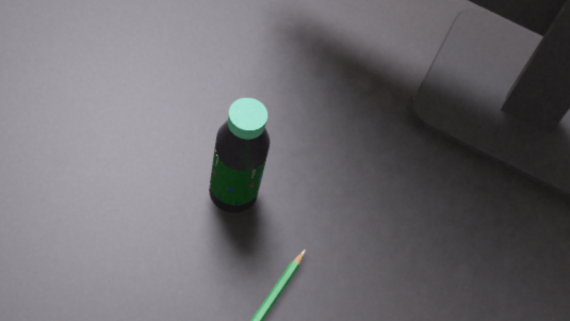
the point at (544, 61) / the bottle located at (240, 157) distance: 302mm
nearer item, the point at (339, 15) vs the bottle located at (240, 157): The bottle located at (240, 157)
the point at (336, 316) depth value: 733mm
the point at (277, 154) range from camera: 808mm
